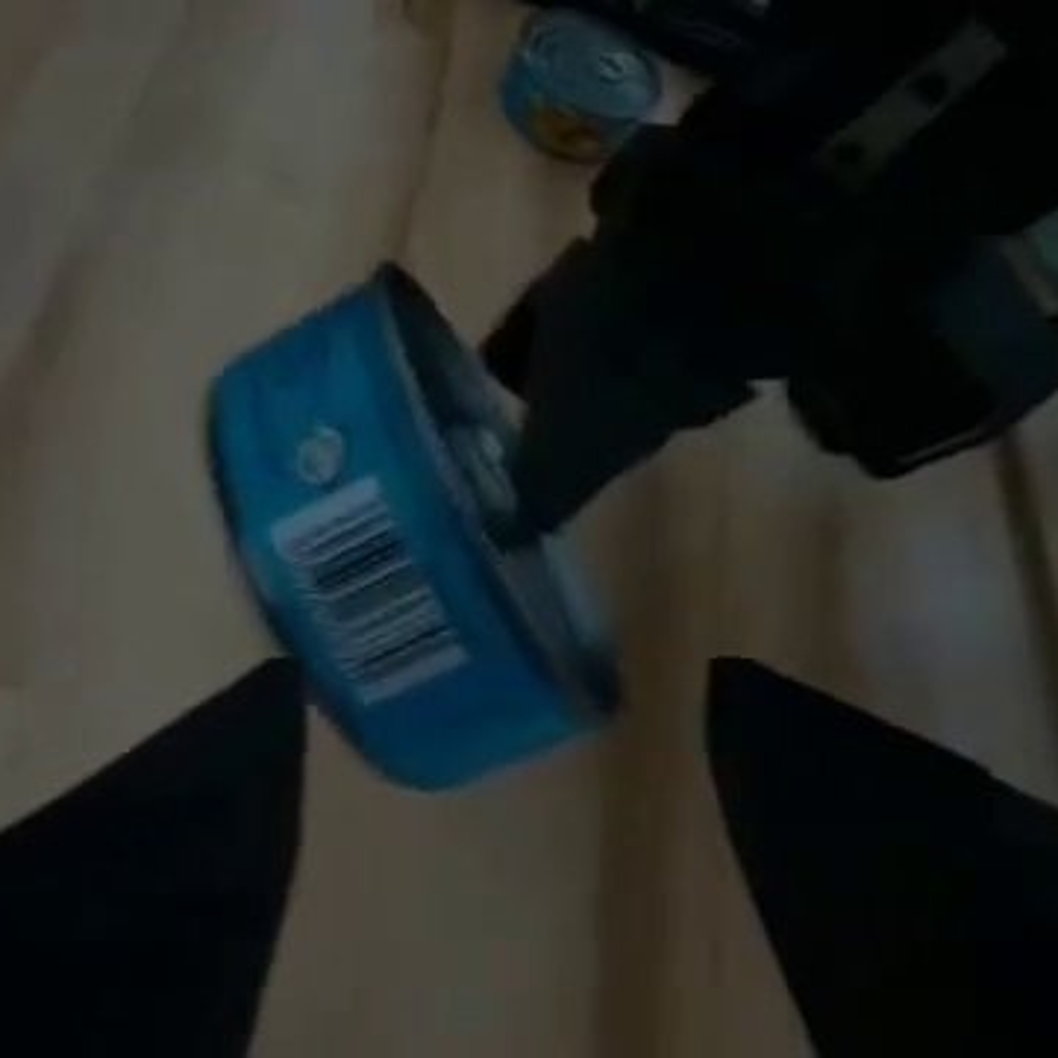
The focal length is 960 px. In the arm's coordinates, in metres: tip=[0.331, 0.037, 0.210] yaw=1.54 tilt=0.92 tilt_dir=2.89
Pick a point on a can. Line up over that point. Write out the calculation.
Can: pixel (398, 545)
Where the gripper would land: (423, 777)
Gap right in the image ≈ -0.010 m
Gap up in the image ≈ 0.025 m
Image right, in the arm's axes = (cos(yaw), sin(yaw)) = (cos(1.54), sin(1.54)) = (0.031, 1.000)
Image up, in the arm's axes = (-sin(yaw), cos(yaw)) = (-1.000, 0.031)
Move = gap right * image right + gap up * image up = -0.010 * (0.031, 1.000) + 0.025 * (-1.000, 0.031) = (-0.025, -0.009) m
Target = tip + move = (0.331, 0.037) + (-0.025, -0.009) = (0.306, 0.028) m
Length of the move = sqrt((-0.025)^2 + (-0.009)^2) = 0.027 m
Lined up to begin with (within 0.02 m)? 0.027 >= 0.02, so no
